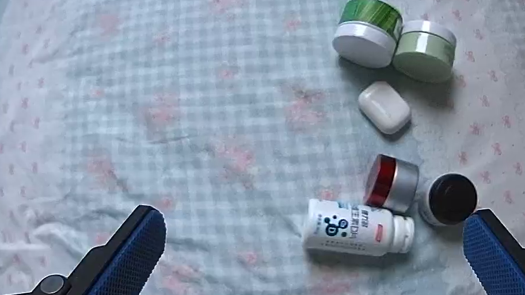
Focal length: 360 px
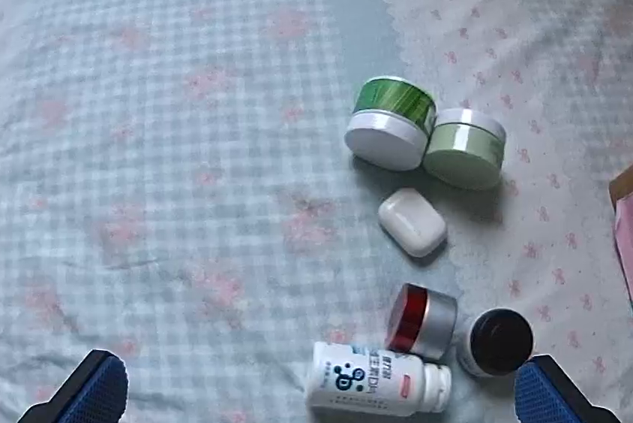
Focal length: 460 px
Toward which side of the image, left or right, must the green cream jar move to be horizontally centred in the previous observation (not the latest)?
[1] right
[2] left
2

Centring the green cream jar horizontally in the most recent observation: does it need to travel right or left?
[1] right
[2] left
2

